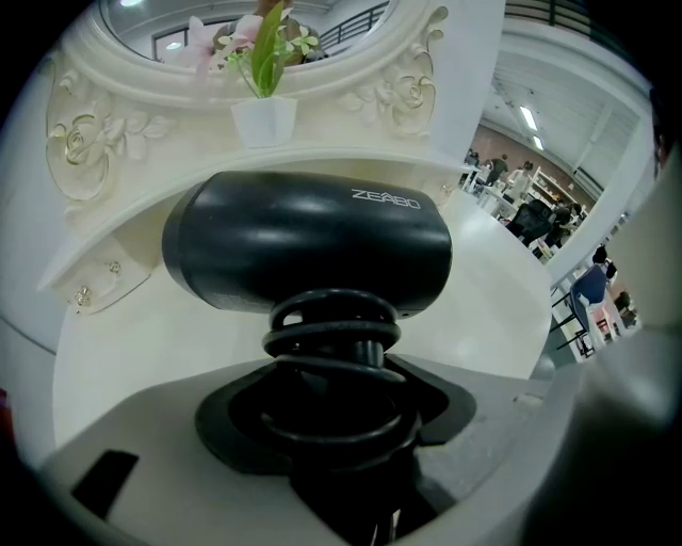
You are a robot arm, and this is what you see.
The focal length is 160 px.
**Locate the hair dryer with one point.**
(307, 255)

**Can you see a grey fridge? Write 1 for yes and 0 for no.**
0

